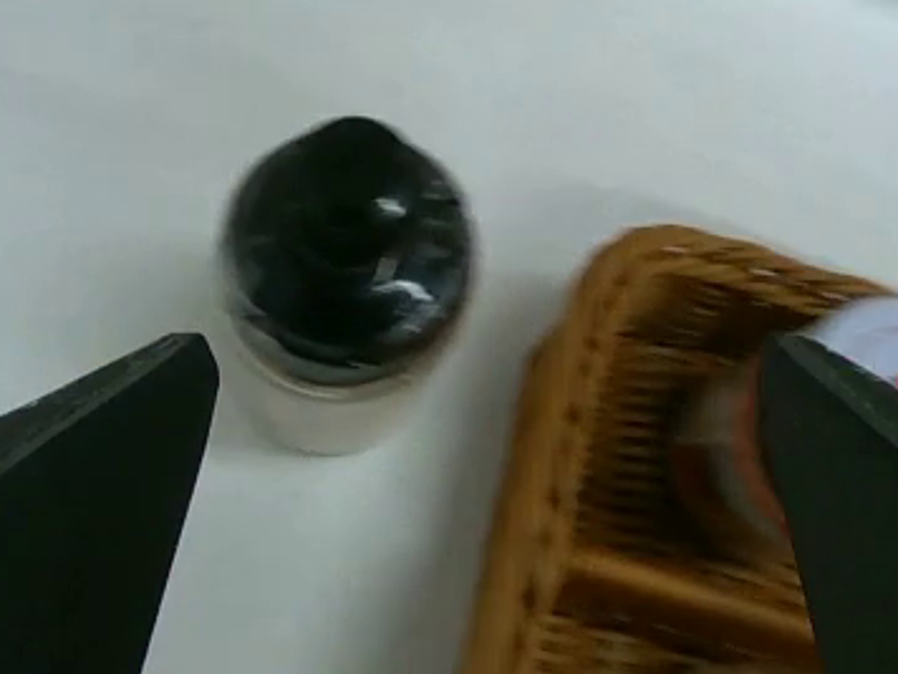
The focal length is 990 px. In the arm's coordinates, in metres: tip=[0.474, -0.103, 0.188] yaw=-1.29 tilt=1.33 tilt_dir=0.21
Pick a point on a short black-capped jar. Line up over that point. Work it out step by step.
Short black-capped jar: pixel (344, 241)
Going straight down, the gripper lands at: (355, 533)
Error right in the image ≈ -0.019 m
Error up in the image ≈ 0.037 m
Image right, in the arm's axes = (cos(yaw), sin(yaw)) = (cos(-1.29), sin(-1.29)) = (0.277, -0.961)
Image up, in the arm's axes = (-sin(yaw), cos(yaw)) = (0.961, 0.277)
Move = error right · image right + error up · image up = -0.019 · (0.277, -0.961) + 0.037 · (0.961, 0.277) = (0.030, 0.029) m
Goal = tip + move = (0.474, -0.103) + (0.030, 0.029) = (0.504, -0.074) m
Length of the move = √(0.030² + 0.029²) = 0.042 m
Already lined up (within 0.02 m)? 0.042 ≥ 0.02, so no
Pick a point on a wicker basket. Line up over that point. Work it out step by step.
Wicker basket: pixel (601, 599)
Going straight down, the gripper lands at: (355, 533)
Error right in the image ≈ 0.065 m
Error up in the image ≈ -0.022 m
Image right, in the arm's axes = (cos(yaw), sin(yaw)) = (cos(-1.29), sin(-1.29)) = (0.277, -0.961)
Image up, in the arm's axes = (-sin(yaw), cos(yaw)) = (0.961, 0.277)
Move = error right · image right + error up · image up = 0.065 · (0.277, -0.961) + (-0.022) · (0.961, 0.277) = (-0.003, -0.069) m
Goal = tip + move = (0.474, -0.103) + (-0.003, -0.069) = (0.471, -0.172) m
Length of the move = √((-0.003)² + (-0.069)²) = 0.069 m
Already lined up (within 0.02 m)? 0.069 ≥ 0.02, so no
